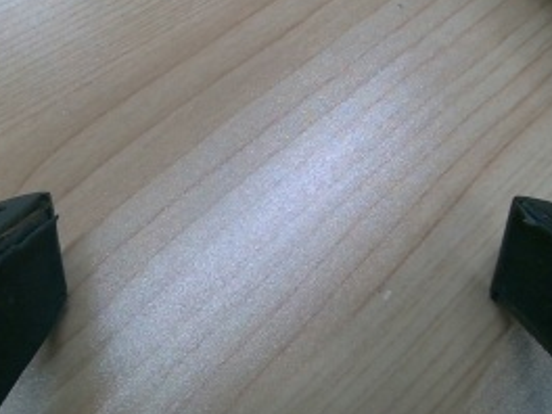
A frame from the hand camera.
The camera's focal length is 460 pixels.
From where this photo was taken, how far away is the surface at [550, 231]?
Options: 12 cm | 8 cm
8 cm
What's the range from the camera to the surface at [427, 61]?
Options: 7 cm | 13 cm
13 cm
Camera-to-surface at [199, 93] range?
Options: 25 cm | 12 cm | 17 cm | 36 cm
12 cm
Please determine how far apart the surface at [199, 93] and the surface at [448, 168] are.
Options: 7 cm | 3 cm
7 cm
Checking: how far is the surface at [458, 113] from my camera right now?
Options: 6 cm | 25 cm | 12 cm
12 cm
